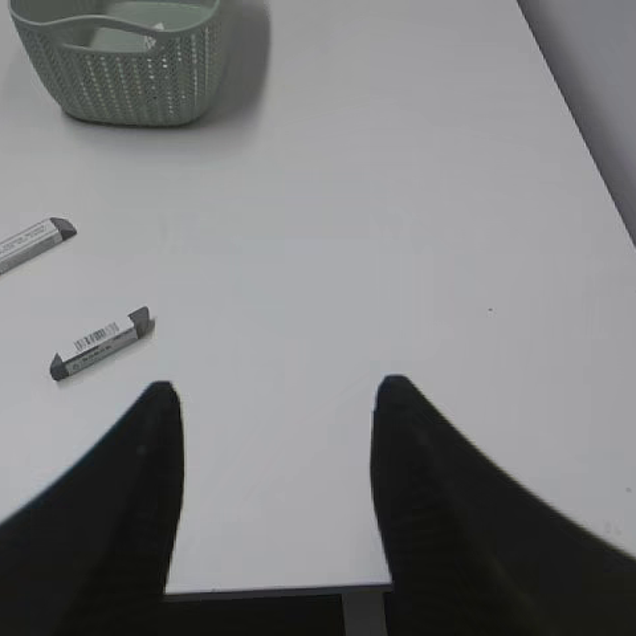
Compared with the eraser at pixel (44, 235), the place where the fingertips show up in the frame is lower.
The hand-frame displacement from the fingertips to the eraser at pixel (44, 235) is 149 mm left, 69 mm down and 309 mm forward.
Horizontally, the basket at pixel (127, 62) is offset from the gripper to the left.
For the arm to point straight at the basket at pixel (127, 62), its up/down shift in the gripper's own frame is 32 mm up.
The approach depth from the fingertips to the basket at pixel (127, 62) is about 375 mm.
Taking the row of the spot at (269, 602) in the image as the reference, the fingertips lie above it.
